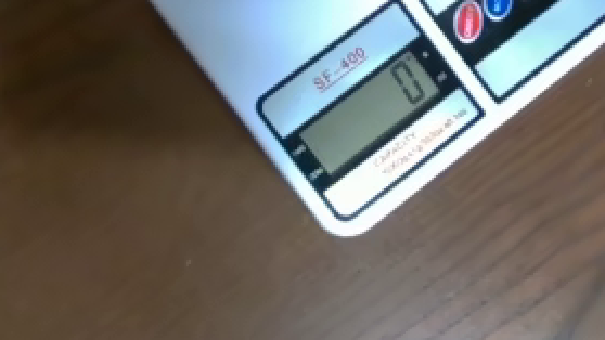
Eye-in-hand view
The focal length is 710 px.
From where this photo was taken, how far away is the point at column 603, row 265?
A) 47.9 centimeters B) 27.4 centimeters C) 83.8 centimeters D) 15.7 centimeters
B
Could you estimate how far the point at column 595, row 202 is from the camera?
A) 15.6 centimeters B) 27.6 centimeters C) 48.9 centimeters
B
How far away does the point at column 519, row 81 sit from the point where this was shot?
A) 26.4 centimeters B) 42.7 centimeters C) 16.3 centimeters D) 69.0 centimeters
A
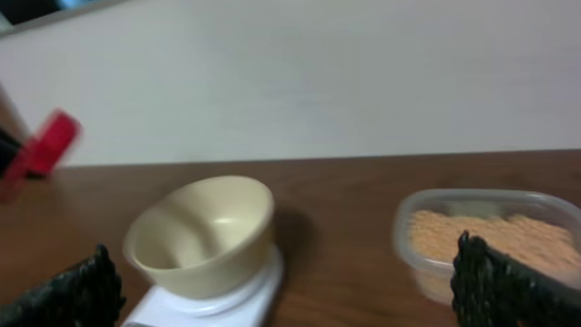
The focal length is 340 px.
From where this photo was taken, how far away is the point at column 158, row 232?
A) 42.3 centimeters B) 69.1 centimeters
A
Could you estimate how far the point at column 254, row 158 is from the camera?
A) 71.4 centimeters B) 118.9 centimeters
A
How far away does the point at column 99, row 203 sit from the point where this was shot?
A) 303.1 centimeters B) 114.2 centimeters C) 70.1 centimeters D) 186.0 centimeters
C
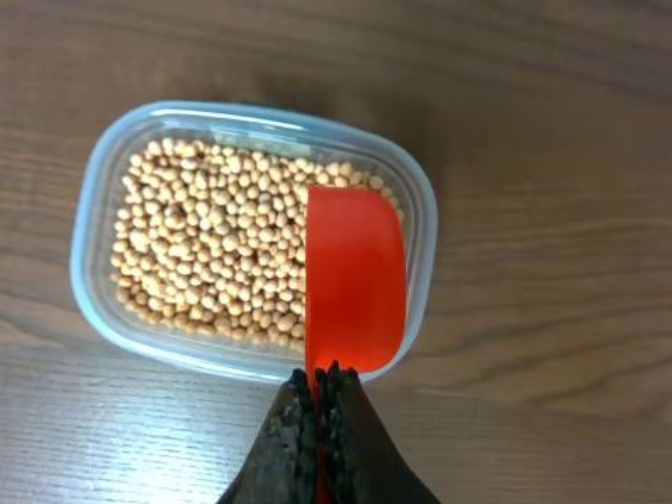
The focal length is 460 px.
From where this photo was taken, how far away is the point at column 506, row 76?
A) 13.1 centimeters B) 28.6 centimeters C) 6.1 centimeters
B
Could you estimate how far the point at column 629, row 48 is from the camera?
A) 18.0 centimeters B) 11.1 centimeters C) 29.3 centimeters D) 47.6 centimeters
C
How far away does the point at column 63, row 482 sit from the point where this was shot?
A) 26.3 centimeters B) 54.6 centimeters
A
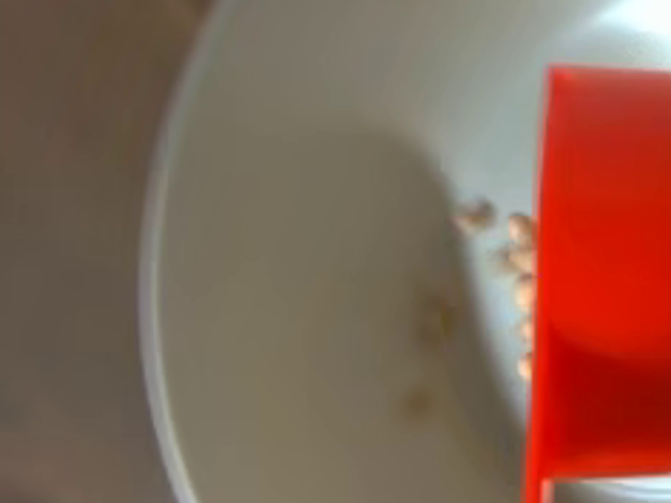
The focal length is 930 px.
From where this photo was taken, how far away is the point at column 299, row 456?
A) 10.3 centimeters B) 20.0 centimeters
B
Could you estimate how far the point at column 137, row 407 is from the camera?
A) 90.0 centimeters B) 140.3 centimeters C) 57.7 centimeters D) 37.0 centimeters
D
How far away does the point at column 297, row 21 sit from the point where this was shot?
A) 19.9 centimeters B) 14.2 centimeters
A
